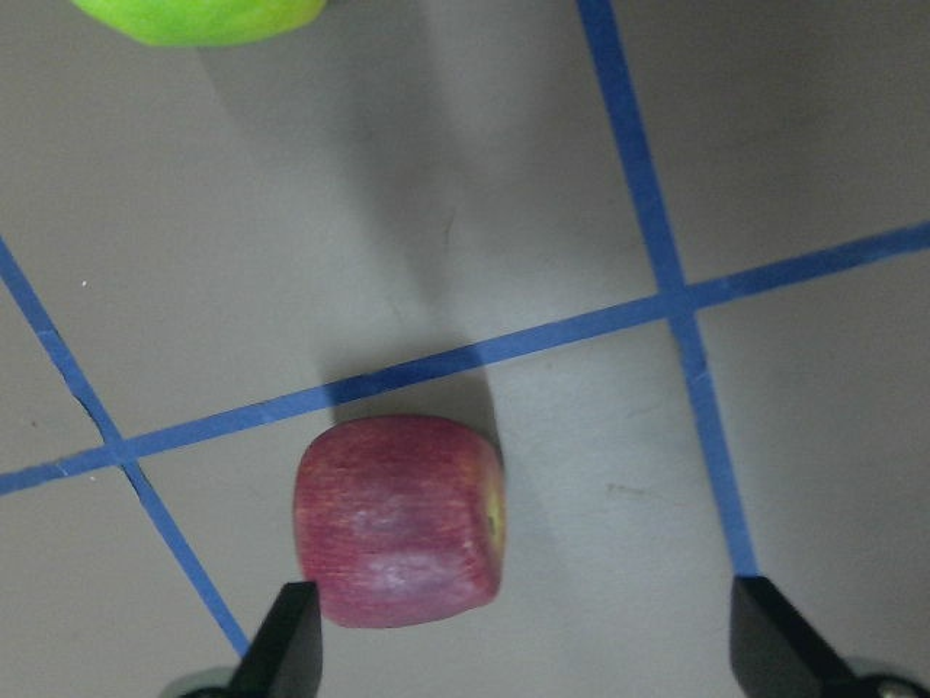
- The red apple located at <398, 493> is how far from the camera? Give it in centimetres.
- About 21.4 cm.
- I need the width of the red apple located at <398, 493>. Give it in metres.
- About 0.070 m.
